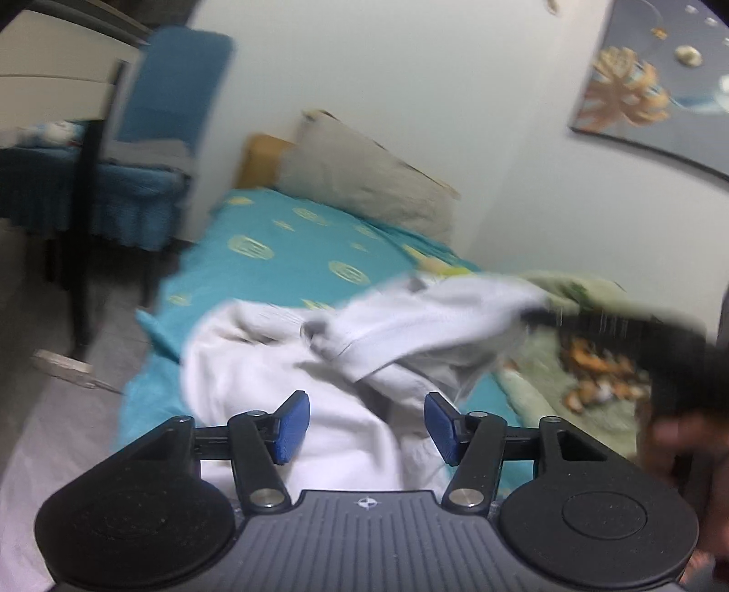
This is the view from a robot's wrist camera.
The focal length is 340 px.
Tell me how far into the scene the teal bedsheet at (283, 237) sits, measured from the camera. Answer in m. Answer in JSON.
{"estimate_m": 0.689}
